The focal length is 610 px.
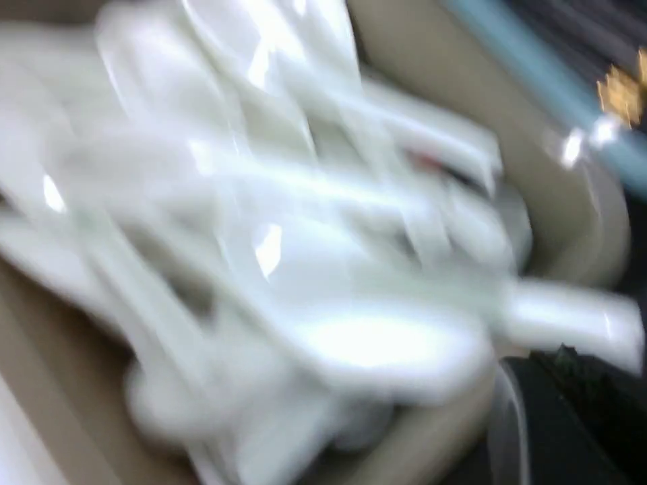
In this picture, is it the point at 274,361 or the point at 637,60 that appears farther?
the point at 637,60

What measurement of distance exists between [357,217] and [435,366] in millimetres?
69

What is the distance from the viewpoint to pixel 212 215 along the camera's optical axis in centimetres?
26.3

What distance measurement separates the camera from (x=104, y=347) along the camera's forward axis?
0.25m

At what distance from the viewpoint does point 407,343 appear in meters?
0.23

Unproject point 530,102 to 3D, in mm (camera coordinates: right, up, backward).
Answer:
(95, 64, -281)

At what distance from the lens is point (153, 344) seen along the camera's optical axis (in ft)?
0.79

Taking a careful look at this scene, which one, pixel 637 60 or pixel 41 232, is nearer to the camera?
pixel 41 232

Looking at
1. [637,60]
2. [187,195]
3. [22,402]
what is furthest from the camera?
[637,60]

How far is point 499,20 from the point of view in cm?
31.4

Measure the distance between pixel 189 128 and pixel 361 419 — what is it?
5.78 inches

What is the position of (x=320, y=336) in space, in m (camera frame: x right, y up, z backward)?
(-0.001, -0.037, -0.237)

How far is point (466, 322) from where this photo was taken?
0.789ft

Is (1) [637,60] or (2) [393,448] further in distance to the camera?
(1) [637,60]

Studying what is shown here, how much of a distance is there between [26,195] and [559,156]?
230mm

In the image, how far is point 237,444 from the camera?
232mm

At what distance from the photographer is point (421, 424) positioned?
23.4cm

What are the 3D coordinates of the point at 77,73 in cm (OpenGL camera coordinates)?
(-11.4, 7.9, -28.5)

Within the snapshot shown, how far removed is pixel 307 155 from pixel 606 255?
5.35 inches

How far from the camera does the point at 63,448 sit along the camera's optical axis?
191 millimetres

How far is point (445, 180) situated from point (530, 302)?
0.221 ft

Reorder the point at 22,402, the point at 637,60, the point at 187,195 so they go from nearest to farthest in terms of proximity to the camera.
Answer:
the point at 22,402
the point at 187,195
the point at 637,60
